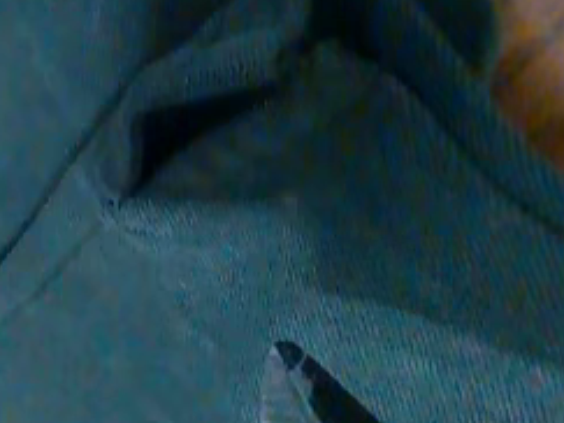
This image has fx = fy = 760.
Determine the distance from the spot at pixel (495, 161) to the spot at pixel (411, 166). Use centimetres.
1.1cm
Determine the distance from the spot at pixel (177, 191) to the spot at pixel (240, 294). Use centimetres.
2.1cm
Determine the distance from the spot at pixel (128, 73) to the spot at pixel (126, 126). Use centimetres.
1.0cm
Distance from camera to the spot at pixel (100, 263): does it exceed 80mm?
Yes
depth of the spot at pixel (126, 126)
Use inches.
5.2in
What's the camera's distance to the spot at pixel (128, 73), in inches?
5.2in
